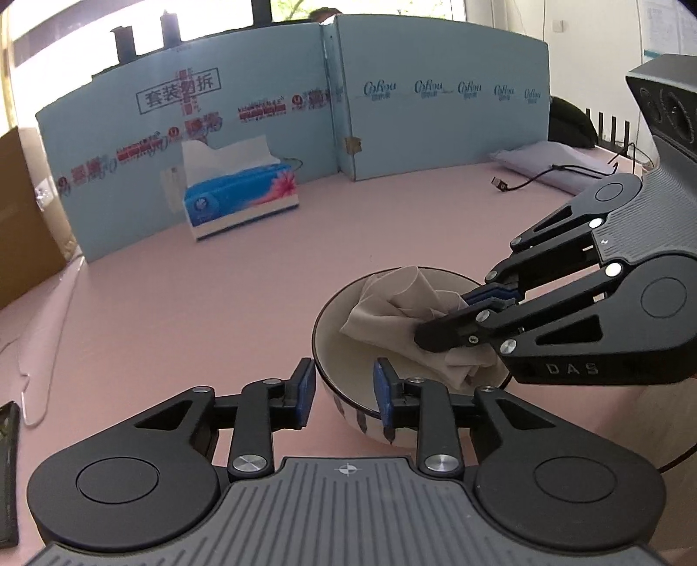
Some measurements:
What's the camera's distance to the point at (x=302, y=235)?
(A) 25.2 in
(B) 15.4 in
(B) 15.4 in
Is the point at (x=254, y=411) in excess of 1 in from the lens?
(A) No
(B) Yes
(B) Yes
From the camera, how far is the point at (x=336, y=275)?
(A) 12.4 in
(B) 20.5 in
(A) 12.4 in
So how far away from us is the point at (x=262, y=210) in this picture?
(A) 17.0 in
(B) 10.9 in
(A) 17.0 in
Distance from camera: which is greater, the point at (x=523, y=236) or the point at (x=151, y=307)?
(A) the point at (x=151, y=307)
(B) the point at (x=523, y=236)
(A) the point at (x=151, y=307)
